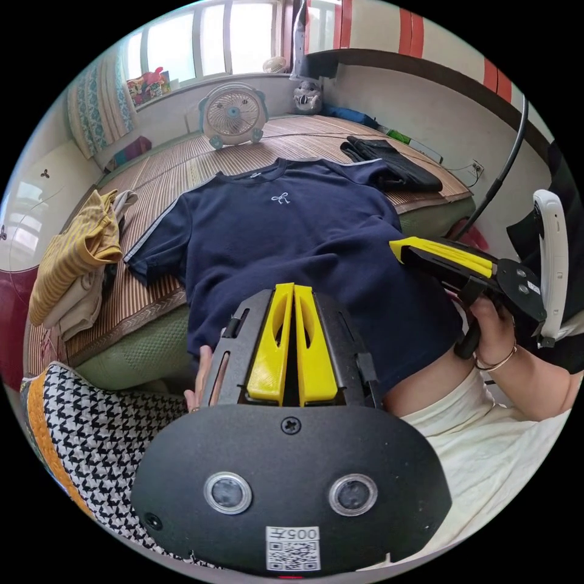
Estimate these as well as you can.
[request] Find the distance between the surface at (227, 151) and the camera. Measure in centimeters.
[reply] Approximately 66.2 centimeters.
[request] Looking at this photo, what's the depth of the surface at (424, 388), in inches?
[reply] The depth is 8.6 inches.
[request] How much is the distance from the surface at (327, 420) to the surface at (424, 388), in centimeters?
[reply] It's about 29.7 centimeters.
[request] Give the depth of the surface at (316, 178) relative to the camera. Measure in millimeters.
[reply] Its depth is about 506 millimeters.
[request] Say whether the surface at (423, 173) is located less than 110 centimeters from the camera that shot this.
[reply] yes
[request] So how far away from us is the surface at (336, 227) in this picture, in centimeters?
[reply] It's roughly 40.3 centimeters from the lens.
